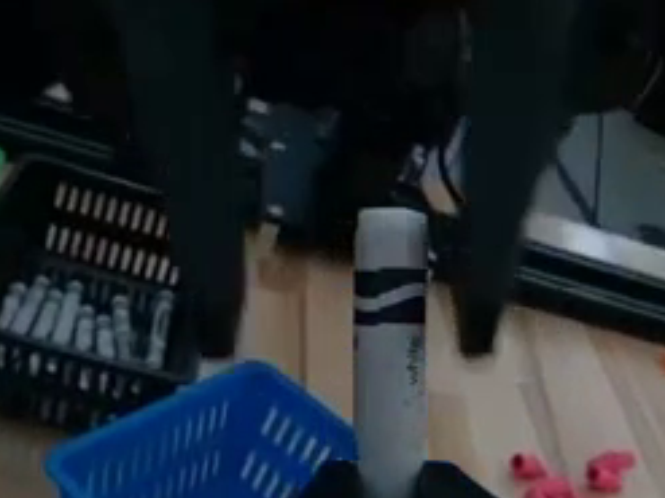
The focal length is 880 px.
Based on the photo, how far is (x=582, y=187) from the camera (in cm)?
358.6

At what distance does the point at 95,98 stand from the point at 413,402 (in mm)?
79

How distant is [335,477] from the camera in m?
0.099

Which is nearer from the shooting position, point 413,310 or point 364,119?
point 413,310

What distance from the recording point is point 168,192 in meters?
0.106

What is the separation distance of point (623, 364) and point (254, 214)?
10.61 inches

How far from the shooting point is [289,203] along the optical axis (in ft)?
1.910

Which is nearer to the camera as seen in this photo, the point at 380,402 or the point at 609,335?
the point at 380,402

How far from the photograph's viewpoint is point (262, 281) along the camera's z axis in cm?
53.4

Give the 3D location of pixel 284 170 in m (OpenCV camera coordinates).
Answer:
(-0.034, -0.052, 0.608)

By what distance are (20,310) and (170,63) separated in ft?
1.093

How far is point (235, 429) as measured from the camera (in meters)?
0.361

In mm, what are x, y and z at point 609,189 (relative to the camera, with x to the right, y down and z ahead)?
(1131, -234, 3657)

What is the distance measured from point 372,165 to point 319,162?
47 mm

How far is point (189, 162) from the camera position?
0.107 m

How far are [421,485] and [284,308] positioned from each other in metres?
0.420

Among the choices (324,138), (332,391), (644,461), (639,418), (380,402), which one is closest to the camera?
(380,402)

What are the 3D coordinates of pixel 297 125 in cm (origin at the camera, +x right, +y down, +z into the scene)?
(-2.7, -9.3, 68.2)

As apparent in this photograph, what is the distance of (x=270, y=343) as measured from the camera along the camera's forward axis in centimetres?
48.1

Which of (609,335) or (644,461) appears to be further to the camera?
(609,335)

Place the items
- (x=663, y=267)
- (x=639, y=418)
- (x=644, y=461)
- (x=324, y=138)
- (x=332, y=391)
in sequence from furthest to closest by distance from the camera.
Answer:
(x=663, y=267) → (x=324, y=138) → (x=639, y=418) → (x=644, y=461) → (x=332, y=391)

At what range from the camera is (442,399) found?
48.7 centimetres

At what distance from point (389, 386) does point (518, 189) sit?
0.090ft
